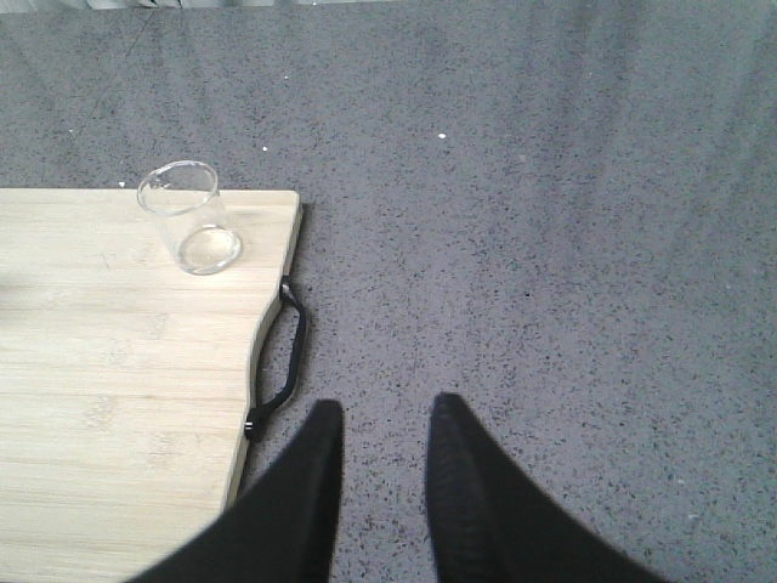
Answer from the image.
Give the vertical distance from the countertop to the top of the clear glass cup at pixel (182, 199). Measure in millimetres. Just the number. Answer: 80
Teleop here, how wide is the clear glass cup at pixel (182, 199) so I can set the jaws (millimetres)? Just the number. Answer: 44
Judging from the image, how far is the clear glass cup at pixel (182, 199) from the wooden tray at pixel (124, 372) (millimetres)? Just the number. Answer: 115
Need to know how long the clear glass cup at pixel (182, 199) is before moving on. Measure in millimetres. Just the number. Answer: 75
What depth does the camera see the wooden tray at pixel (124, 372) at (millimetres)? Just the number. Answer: 354
